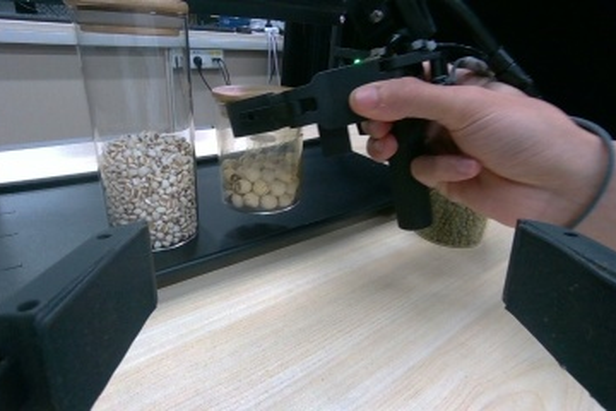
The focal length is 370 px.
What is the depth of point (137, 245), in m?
0.084
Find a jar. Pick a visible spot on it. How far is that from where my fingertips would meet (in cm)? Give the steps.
Where the fingertips would meet: at (331, 230), depth ≈ 11.4 cm
Jar: at (132, 35), depth ≈ 20.2 cm
Forward = object depth − fingertip depth = 20.2 − 11.4 = 8.8 cm
Right of the fingertips ≈ -10.1 cm
Down from the fingertips ≈ -10.1 cm
Distance = √(forward² + right² + down²) = √(8.8² + (-10.1)² + (-10.1)²) = 16.8 cm
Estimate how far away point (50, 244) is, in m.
0.260
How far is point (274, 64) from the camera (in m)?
2.007
